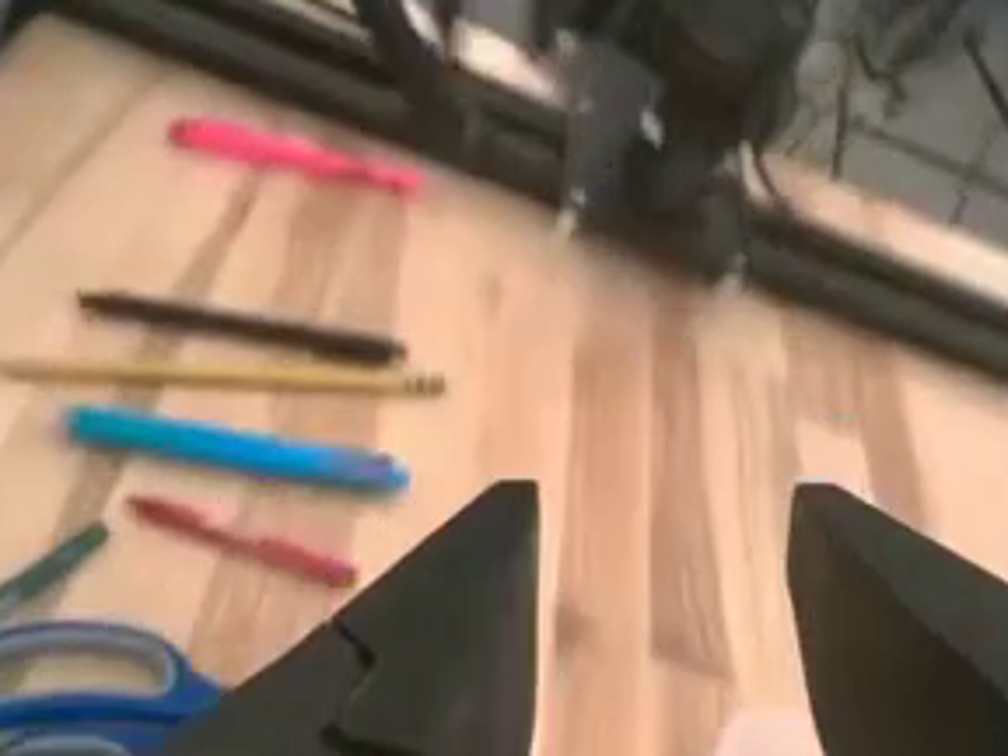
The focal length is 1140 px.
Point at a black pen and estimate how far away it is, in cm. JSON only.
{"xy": [365, 351], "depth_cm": 52.2}
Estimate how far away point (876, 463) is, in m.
0.629
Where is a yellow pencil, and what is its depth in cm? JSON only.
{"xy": [295, 376], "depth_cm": 49.5}
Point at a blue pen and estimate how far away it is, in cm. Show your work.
Pixel: (110, 428)
Opposite edges: (67, 420), (409, 480)
Apparent size = sqrt((409 - 67)**2 + (480 - 420)**2) = 347 px
Actual size ~ 13.4 cm
Depth = focal length * actual size / apparent size = 1140 * 13.4 / 347 = 44.0 cm
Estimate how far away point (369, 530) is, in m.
0.456
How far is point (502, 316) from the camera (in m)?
0.586
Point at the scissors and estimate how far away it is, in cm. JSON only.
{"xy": [71, 722], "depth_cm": 34.7}
